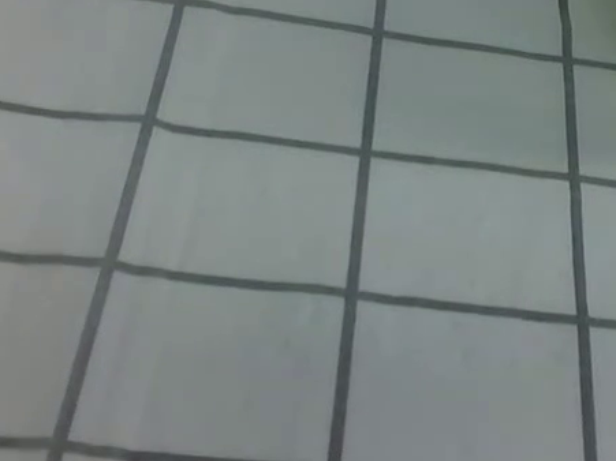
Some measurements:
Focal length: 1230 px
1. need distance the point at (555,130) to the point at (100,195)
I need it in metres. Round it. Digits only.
0.11
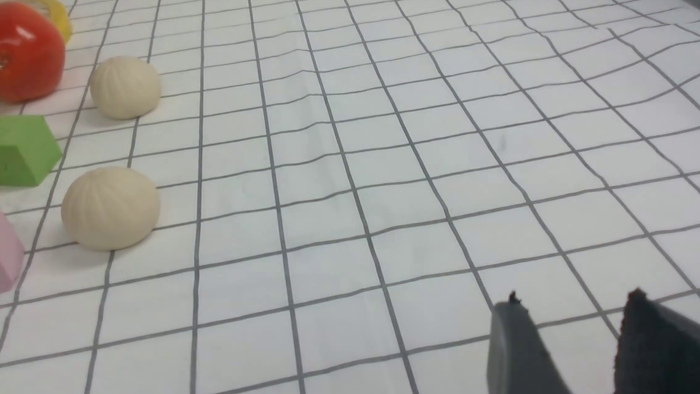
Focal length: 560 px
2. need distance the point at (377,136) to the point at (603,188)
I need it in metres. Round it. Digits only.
0.15
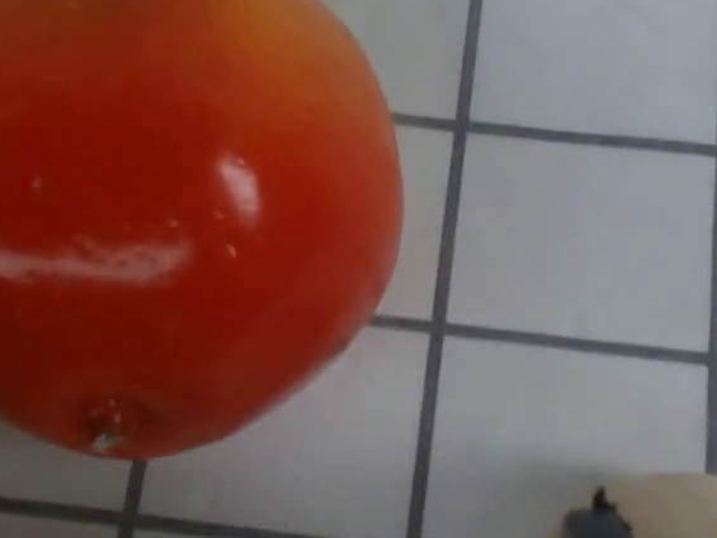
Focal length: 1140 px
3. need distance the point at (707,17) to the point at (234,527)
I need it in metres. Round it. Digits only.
0.14
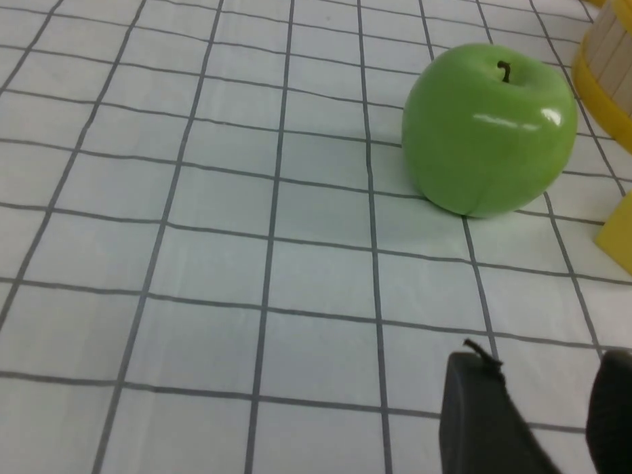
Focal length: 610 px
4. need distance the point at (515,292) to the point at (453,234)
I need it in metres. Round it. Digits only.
0.04
